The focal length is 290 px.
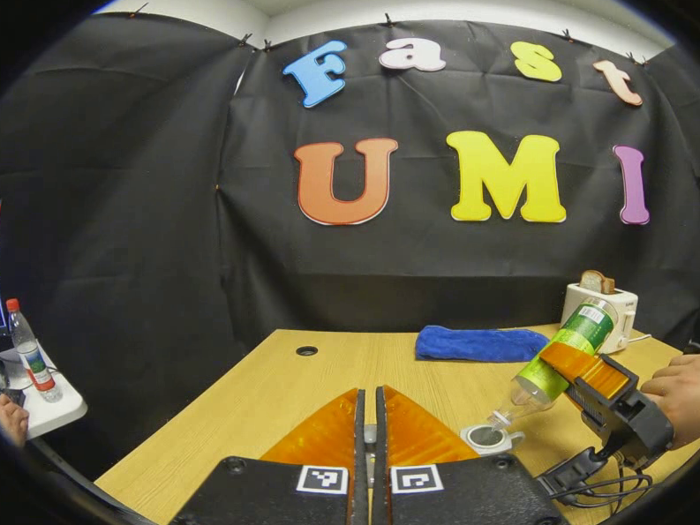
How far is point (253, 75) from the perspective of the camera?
86.1 centimetres

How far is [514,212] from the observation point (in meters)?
0.65

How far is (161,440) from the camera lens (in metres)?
0.25

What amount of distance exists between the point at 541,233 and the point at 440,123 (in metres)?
0.46

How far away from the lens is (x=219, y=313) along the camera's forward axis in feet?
2.62

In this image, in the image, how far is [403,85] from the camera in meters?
0.73

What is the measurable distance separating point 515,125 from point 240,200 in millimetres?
870

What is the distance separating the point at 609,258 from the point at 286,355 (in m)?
0.95

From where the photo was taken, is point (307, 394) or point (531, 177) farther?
point (531, 177)

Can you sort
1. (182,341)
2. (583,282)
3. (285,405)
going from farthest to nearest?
1. (182,341)
2. (583,282)
3. (285,405)

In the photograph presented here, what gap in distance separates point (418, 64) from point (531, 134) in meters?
0.46

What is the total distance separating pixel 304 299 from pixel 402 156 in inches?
21.28

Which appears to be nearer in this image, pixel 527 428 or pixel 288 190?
pixel 527 428

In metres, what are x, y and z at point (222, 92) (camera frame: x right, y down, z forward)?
(-0.482, -0.721, 0.792)

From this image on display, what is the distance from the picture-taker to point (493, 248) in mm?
663

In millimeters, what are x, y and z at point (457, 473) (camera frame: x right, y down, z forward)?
(31, 71, 57)

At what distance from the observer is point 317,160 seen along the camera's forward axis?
79.8 cm

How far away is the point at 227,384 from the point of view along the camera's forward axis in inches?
17.72

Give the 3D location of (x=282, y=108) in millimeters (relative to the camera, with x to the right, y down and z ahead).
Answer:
(-248, -621, 844)

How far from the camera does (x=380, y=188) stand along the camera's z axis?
2.456 feet

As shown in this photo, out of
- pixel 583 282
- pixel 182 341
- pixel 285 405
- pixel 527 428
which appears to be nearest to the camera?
pixel 527 428

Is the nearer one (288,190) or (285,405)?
(285,405)

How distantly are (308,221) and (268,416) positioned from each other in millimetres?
586
